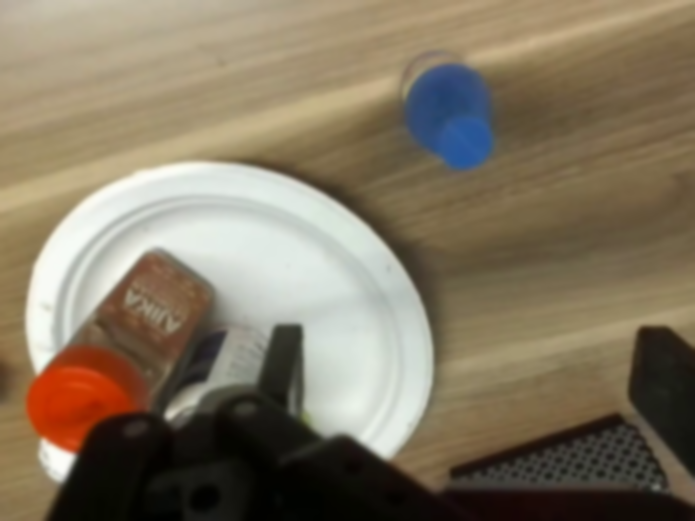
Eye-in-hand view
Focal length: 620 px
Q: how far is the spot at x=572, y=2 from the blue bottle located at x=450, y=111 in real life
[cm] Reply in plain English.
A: It's about 11.9 cm.
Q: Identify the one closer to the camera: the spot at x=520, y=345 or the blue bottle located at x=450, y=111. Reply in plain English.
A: The blue bottle located at x=450, y=111, it seems.
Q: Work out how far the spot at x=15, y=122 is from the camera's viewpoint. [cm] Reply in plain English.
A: Looks like 30.6 cm.
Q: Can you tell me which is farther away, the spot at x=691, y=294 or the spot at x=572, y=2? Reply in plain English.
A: The spot at x=691, y=294 sits farther back.
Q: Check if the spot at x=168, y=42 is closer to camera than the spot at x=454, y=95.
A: No.
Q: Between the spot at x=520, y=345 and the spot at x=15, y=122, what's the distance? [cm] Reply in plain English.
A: About 28.9 cm apart.
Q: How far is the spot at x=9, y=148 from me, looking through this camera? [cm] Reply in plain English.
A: Depth: 31.1 cm.
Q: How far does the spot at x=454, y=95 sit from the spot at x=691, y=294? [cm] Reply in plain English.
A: approx 20.2 cm
